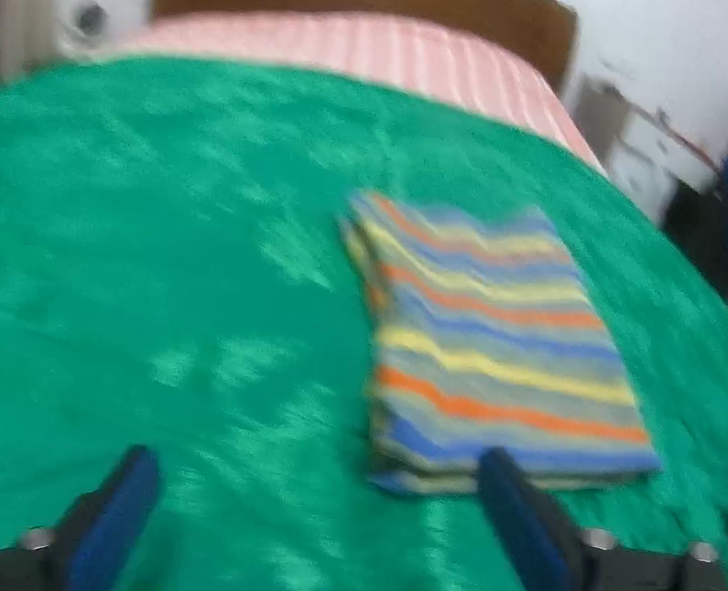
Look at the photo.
Say the depth of the spot at (x=98, y=11). Use cm.

130.3 cm.

From the camera, how far is the spot at (x=327, y=409) in cm?

20.1 cm.

From this vantage point, how far off is the spot at (x=43, y=312) in cm?

19.4 cm.

Range to the spot at (x=531, y=43) in cm?

147.2 cm.

Based on this photo, what's the distance between the spot at (x=98, y=11) and the spot at (x=43, y=312) in cm?

201.2 cm.

The spot at (x=163, y=260) or the spot at (x=79, y=475), which one's closer?

The spot at (x=79, y=475).

